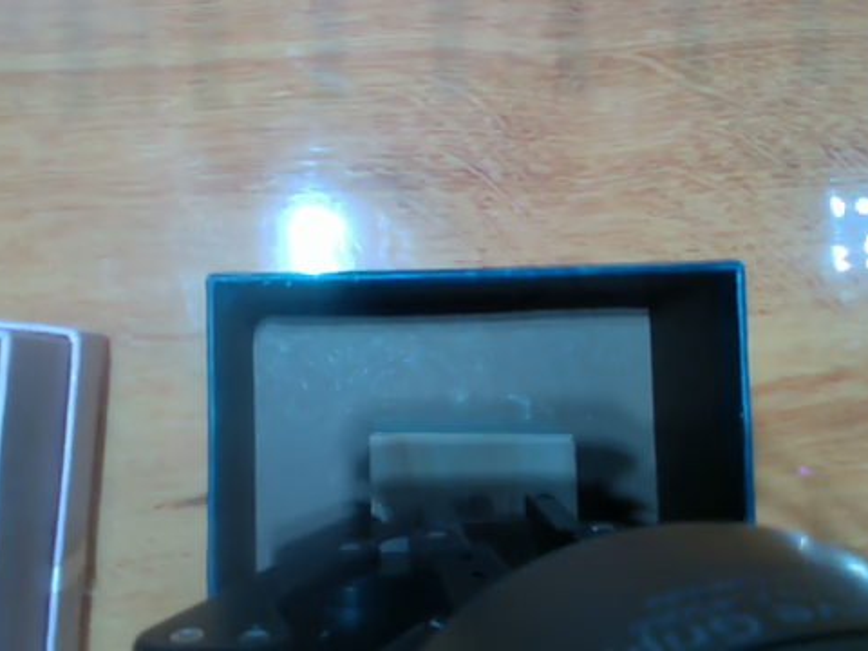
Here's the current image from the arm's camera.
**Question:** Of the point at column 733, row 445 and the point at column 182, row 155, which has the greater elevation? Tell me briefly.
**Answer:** The point at column 733, row 445 is higher.

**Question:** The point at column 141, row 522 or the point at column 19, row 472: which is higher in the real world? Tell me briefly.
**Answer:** The point at column 19, row 472 is higher.

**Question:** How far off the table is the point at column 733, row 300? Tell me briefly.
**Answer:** It's 3.0 in up.

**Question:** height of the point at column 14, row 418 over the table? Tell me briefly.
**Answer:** It's 2.8 in up.

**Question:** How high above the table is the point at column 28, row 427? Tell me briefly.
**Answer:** It's 2.5 in up.

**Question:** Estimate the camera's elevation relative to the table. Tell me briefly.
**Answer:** The camera is at 11.7 in.

